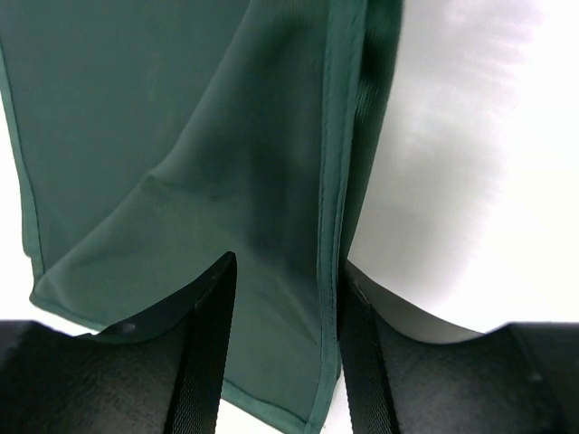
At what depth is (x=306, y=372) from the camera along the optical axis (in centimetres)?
17.2

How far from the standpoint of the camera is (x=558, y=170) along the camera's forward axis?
101 mm

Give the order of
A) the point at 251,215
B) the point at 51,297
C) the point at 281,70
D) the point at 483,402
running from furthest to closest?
the point at 51,297
the point at 251,215
the point at 281,70
the point at 483,402

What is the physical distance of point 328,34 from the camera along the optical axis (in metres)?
0.11

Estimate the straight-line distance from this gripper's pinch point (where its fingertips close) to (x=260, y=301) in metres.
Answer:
0.03

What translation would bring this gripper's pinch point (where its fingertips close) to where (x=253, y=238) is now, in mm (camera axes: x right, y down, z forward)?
(-13, -10, 7)

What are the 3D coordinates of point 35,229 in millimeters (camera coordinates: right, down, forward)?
(-172, 7, 237)

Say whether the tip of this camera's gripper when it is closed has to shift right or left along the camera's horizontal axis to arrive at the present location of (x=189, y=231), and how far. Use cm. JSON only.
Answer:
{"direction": "left", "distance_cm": 4.6}

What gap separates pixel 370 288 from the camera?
0.10 m

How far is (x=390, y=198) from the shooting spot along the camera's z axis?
0.415ft

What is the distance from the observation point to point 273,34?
12.1 centimetres

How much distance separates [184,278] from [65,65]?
0.411 ft

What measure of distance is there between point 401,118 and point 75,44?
16.0 centimetres

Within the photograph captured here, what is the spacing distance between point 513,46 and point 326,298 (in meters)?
0.10

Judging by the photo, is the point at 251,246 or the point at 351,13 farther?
the point at 251,246

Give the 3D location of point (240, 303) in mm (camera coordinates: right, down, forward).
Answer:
(-25, 41, 174)

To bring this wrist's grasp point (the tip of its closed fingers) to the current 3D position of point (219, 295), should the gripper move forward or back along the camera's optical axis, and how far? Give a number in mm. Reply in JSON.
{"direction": "back", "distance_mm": 38}

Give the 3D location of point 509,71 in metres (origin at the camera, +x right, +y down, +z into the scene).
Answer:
(0.061, -0.041, 0.098)

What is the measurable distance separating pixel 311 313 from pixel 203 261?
0.06 meters

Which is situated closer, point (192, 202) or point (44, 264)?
point (192, 202)

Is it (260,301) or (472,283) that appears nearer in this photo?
(472,283)

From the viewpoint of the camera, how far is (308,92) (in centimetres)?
12.6

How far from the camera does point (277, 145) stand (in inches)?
5.41

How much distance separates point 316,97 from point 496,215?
0.234 feet

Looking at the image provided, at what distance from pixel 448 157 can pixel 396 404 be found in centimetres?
7.8

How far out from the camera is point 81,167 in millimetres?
201

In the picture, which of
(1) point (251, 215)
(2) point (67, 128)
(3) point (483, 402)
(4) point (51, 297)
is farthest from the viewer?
(4) point (51, 297)
